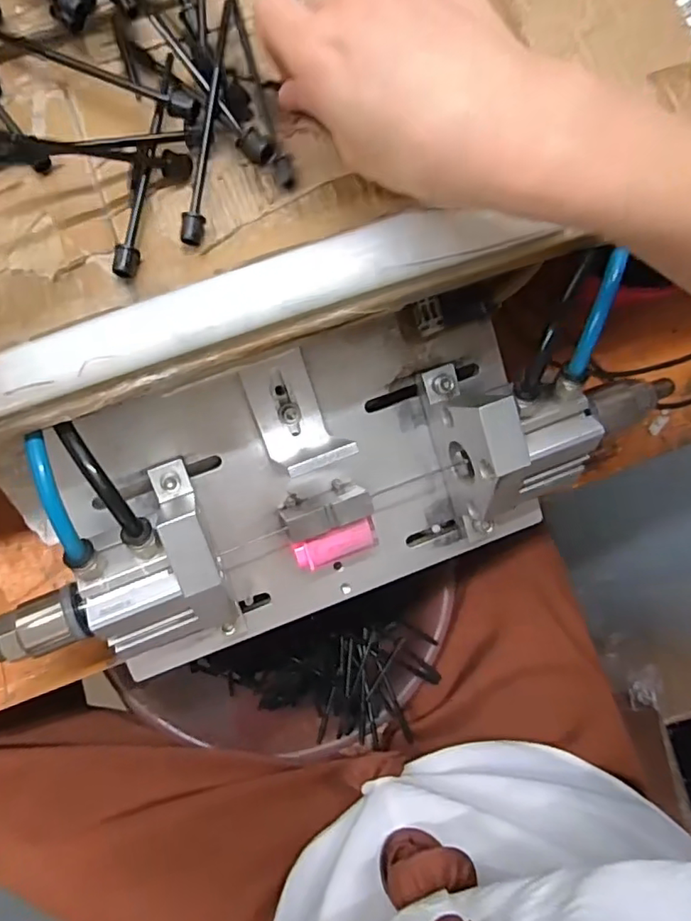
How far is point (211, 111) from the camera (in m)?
0.241
